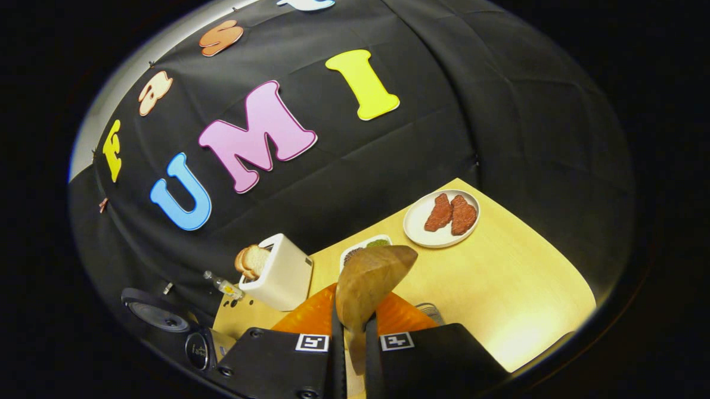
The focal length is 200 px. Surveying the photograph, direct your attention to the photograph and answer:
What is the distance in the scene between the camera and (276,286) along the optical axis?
400mm

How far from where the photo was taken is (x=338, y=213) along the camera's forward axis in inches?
28.71

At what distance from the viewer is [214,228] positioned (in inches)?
26.02

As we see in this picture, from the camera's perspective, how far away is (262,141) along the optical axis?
565 mm

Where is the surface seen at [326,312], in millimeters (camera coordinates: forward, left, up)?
(92, 16, -74)

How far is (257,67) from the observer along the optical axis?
44.5cm

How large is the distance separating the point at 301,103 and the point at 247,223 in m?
0.558

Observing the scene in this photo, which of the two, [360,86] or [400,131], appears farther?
[400,131]

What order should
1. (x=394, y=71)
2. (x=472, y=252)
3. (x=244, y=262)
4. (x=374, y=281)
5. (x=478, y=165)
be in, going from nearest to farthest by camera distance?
(x=374, y=281) < (x=472, y=252) < (x=244, y=262) < (x=394, y=71) < (x=478, y=165)

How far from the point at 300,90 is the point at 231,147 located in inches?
13.11

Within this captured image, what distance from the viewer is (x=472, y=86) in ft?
1.658

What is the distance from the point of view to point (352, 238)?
24.58 inches

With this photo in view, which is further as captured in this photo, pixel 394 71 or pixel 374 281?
pixel 394 71

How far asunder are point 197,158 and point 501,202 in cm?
136.6

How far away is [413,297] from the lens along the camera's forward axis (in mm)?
332

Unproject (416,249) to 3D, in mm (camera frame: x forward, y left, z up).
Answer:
(439, -153, -141)

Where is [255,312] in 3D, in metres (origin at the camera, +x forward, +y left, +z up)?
(0.516, 0.368, -0.482)

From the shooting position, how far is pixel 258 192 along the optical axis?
25.00 inches

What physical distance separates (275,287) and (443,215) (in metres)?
0.477

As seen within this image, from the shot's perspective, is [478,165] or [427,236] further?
[478,165]

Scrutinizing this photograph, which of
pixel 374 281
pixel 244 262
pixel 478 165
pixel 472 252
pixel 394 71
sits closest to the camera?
pixel 374 281

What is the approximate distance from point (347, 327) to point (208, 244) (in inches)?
36.29

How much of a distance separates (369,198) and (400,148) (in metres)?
0.244
